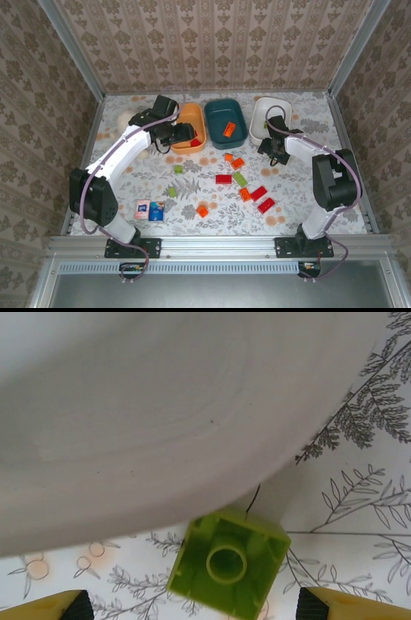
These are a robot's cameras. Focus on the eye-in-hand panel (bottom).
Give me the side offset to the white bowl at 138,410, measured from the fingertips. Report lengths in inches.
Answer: 0.8 inches to the left
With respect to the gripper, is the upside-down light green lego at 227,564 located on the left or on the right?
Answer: right
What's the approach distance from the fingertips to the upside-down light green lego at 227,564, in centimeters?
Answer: 1.1 centimeters
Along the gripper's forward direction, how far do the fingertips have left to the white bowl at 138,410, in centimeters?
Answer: 4.5 centimeters
